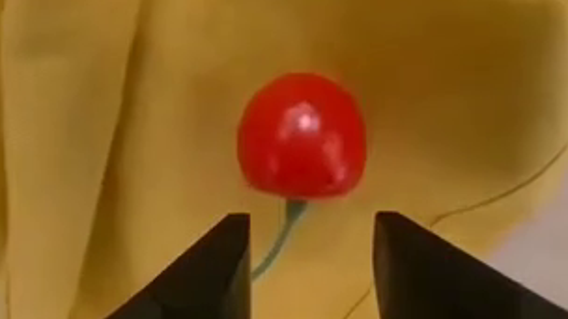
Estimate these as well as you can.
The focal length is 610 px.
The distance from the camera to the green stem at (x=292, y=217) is 135 millimeters.
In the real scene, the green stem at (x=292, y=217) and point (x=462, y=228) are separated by 38 millimeters, point to point.
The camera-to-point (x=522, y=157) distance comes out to 116 millimeters.
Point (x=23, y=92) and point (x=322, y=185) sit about 56 millimeters from each other.
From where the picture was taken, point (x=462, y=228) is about 137 millimeters away.
